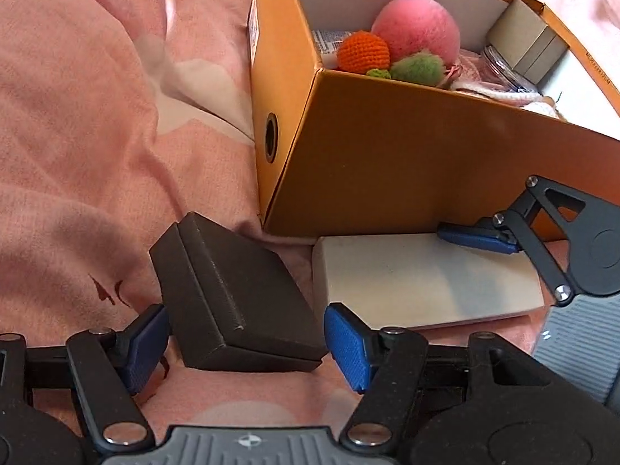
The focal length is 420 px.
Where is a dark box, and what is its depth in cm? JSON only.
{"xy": [235, 304], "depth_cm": 16.2}
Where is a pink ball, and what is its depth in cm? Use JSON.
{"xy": [416, 28], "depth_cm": 28.4}
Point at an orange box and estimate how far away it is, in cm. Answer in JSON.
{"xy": [413, 159], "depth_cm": 19.0}
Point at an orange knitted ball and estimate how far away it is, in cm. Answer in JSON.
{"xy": [364, 50], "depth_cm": 29.0}
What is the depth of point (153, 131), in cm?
24.8
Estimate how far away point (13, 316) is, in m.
0.11
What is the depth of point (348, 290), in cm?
22.4
